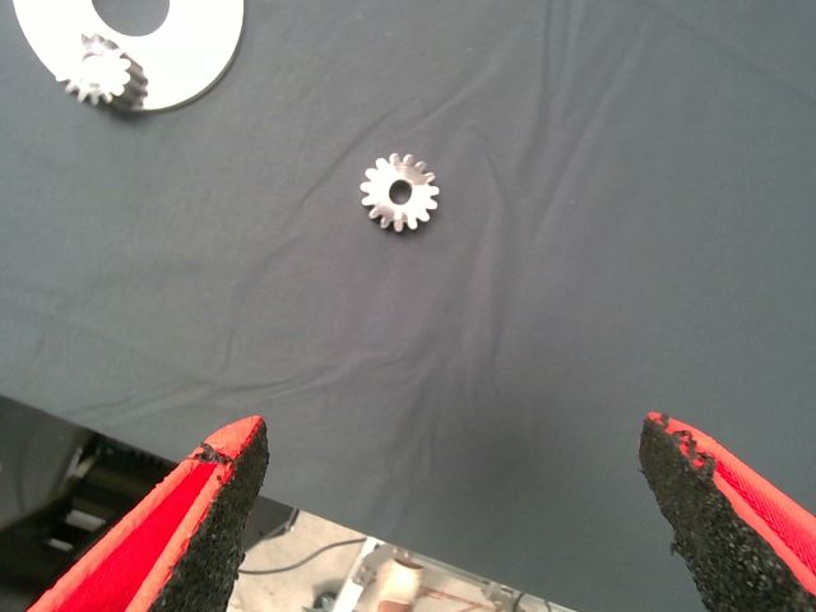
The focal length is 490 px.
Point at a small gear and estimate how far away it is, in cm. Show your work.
Pixel: (400, 191)
Edges: (374, 167), (426, 219)
Apparent span = √((426 - 374)² + (219 - 167)²) = 74 px
Actual span ≈ 4.8 cm
Depth = focal length · actual span / apparent span = 490 · 4.8 / 74 = 31.8 cm
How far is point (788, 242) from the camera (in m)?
0.379
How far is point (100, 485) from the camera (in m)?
0.788
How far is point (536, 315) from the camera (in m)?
0.367
